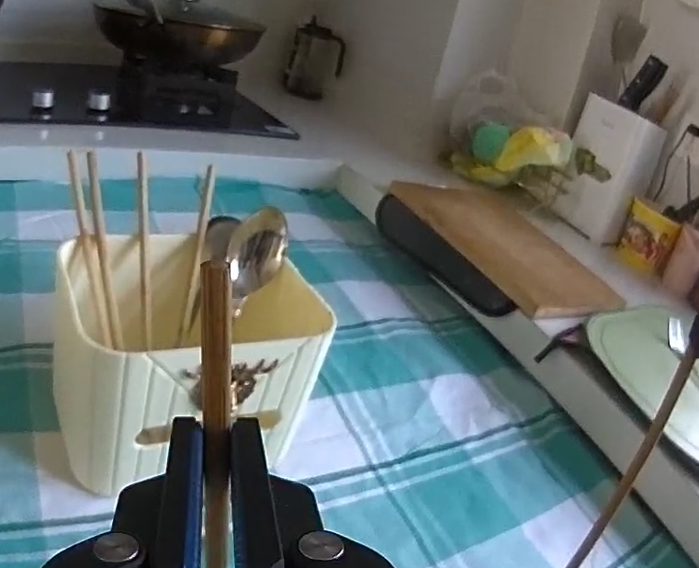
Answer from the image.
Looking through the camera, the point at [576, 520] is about 44.5 centimetres away.
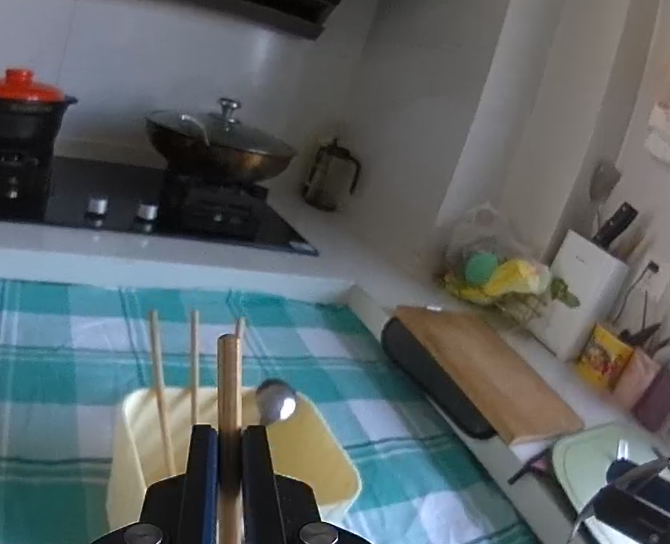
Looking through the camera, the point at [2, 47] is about 83.5 centimetres away.
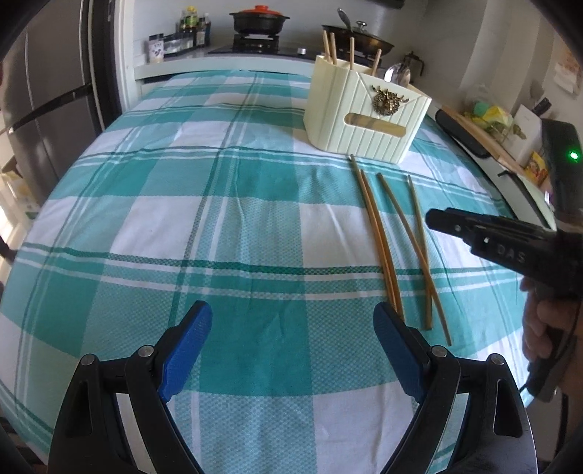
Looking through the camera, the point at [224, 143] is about 28.2 centimetres away.
